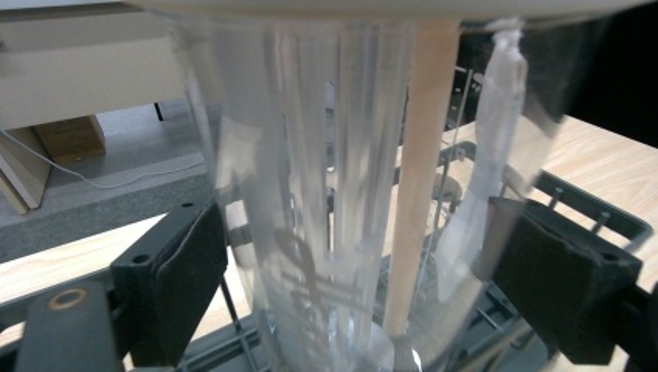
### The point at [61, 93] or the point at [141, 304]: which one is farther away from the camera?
The point at [61, 93] is more distant.

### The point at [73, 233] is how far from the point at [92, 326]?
Looks like 57in.

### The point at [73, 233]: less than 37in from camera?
no

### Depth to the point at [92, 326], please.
Around 2in.

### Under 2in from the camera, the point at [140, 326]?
no

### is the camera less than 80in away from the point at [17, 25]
yes

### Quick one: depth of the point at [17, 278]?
About 10in from the camera.

